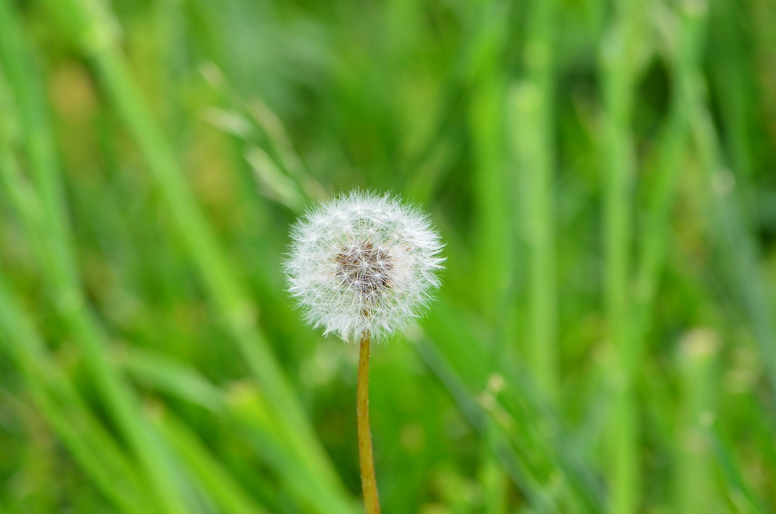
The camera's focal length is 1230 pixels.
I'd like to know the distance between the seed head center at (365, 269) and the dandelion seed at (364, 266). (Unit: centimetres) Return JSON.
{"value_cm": 0.1}
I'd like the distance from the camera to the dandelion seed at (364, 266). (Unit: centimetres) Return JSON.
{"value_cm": 30.8}
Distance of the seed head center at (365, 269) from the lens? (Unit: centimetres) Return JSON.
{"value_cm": 30.9}
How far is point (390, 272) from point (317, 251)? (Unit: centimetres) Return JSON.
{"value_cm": 2.5}
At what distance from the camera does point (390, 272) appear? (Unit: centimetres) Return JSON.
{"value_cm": 30.9}
